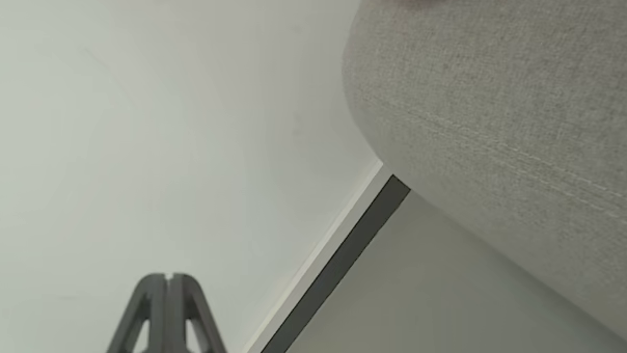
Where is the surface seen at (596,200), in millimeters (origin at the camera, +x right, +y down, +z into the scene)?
(109, 11, 235)

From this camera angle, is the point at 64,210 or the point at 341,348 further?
the point at 341,348

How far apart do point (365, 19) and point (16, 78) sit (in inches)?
15.74

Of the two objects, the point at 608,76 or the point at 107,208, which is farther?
the point at 107,208

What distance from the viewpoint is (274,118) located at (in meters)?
0.69

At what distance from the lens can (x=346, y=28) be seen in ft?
2.25

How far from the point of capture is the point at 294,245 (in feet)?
2.55

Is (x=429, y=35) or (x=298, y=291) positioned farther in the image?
(x=298, y=291)

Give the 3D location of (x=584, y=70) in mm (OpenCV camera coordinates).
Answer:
(103, -40, 240)

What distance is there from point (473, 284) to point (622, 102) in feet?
1.52

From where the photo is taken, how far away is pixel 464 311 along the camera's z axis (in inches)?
25.33

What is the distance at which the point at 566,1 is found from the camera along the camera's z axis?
0.25 m

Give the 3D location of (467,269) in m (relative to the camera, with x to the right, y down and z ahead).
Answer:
(0.180, 0.113, 0.671)

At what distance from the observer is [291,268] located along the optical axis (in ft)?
2.59

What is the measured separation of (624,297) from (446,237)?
0.48 m

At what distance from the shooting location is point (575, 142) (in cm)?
24.1

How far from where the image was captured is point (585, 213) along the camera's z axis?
0.790 ft

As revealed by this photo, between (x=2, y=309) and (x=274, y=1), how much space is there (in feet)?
1.80

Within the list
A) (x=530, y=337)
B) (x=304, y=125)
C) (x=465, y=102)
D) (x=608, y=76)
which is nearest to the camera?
(x=608, y=76)

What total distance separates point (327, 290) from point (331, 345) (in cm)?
8.8

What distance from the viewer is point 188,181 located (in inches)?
26.59

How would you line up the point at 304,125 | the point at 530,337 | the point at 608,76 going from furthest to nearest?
the point at 304,125 → the point at 530,337 → the point at 608,76

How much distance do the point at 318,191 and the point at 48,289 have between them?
0.41 m
